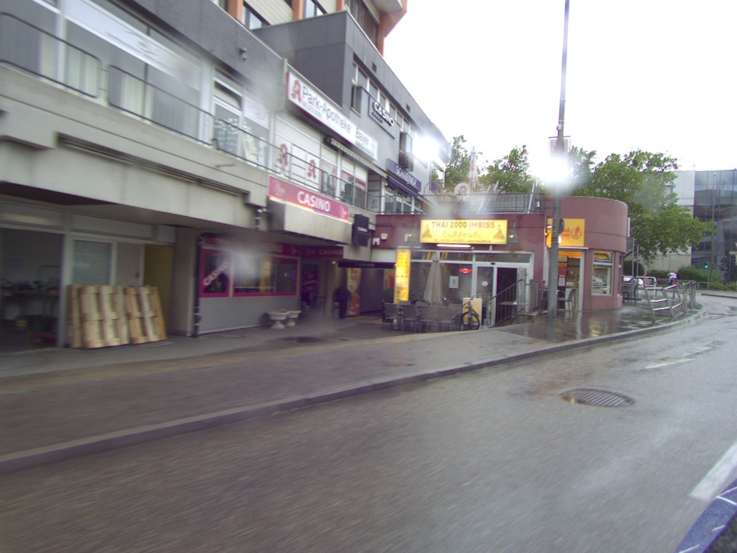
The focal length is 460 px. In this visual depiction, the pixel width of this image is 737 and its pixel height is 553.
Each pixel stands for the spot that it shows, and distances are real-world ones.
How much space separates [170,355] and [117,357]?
0.94 meters

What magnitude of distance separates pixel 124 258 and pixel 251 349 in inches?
133

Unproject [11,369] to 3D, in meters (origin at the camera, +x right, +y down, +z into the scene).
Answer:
(-5.55, 1.39, 7.08)

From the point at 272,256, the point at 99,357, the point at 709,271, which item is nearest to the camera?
the point at 99,357

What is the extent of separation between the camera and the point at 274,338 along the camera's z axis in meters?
12.2

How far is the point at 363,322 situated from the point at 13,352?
10886 mm

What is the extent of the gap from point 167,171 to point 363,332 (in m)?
7.84

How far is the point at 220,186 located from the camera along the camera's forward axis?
9540 millimetres

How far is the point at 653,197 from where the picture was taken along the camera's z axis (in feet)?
151

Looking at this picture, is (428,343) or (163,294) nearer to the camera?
(428,343)

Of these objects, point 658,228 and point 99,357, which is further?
point 658,228

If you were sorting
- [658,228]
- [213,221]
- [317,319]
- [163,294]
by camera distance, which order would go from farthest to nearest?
1. [658,228]
2. [317,319]
3. [163,294]
4. [213,221]

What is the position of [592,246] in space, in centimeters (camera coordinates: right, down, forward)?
(761, -96, 1564)

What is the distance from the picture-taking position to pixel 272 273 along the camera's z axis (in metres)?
15.5

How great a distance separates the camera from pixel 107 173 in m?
7.23

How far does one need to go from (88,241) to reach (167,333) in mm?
3082

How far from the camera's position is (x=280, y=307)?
14824 millimetres

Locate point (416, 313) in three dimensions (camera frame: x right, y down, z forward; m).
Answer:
(1.52, 1.13, 14.57)

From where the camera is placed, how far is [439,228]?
53.5 feet

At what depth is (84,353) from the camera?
8516 millimetres

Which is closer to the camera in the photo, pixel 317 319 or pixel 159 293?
pixel 159 293

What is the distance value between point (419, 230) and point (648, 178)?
151ft

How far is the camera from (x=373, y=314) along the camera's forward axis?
20.2 m
